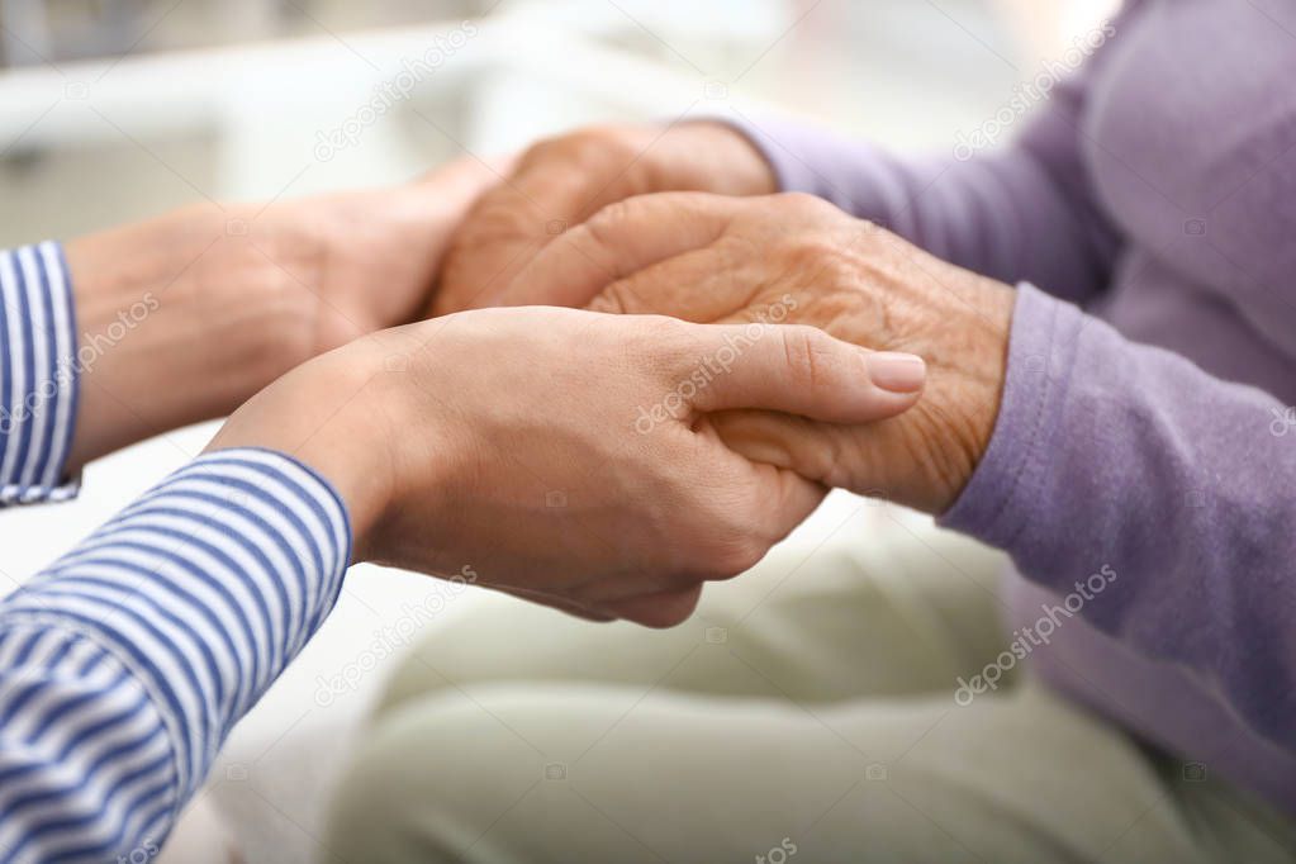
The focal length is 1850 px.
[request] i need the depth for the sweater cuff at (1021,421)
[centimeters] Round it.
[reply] 62
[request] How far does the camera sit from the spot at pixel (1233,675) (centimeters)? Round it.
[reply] 63
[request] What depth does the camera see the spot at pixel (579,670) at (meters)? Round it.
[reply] 0.84
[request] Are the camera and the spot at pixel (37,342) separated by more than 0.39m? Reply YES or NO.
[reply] YES
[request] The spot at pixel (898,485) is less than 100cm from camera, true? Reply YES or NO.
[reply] YES
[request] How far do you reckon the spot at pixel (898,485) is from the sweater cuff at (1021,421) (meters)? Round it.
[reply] 0.05
